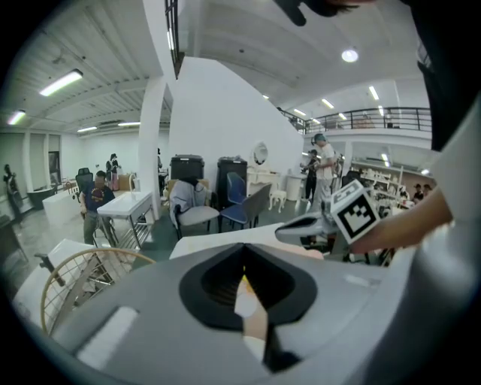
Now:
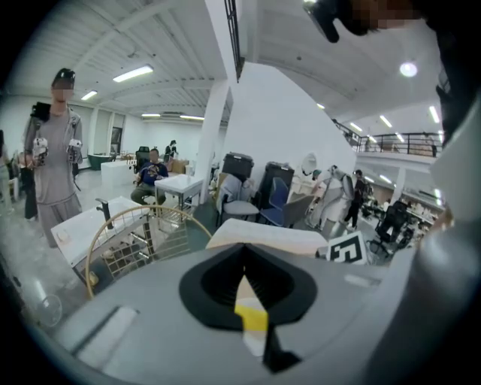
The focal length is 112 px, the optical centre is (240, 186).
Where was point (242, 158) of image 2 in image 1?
[190, 159]
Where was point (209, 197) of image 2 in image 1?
[164, 209]
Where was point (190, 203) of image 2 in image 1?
[145, 222]
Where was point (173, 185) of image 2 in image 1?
[117, 208]
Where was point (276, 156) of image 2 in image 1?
[227, 151]
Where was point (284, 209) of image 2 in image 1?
[245, 203]
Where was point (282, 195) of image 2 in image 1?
[240, 189]
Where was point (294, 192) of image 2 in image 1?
[251, 183]
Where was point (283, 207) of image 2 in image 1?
[244, 202]
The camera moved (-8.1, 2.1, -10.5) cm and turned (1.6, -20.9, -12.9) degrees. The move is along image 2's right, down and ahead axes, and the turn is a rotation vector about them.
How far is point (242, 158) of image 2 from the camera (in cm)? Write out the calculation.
Match in image 1: (190, 159)
Lens distortion: small
With the camera's turn undone = (190, 159) rotated by (-1.6, 20.9, 12.9) degrees = (240, 159)
Shift in x = 240 - 242 = -2 px, too small to triangulate
Depth ≈ 198.1 cm
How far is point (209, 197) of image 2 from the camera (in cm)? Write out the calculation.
Match in image 1: (164, 209)
Lens distortion: too large to triangulate
Depth ≈ 249.0 cm
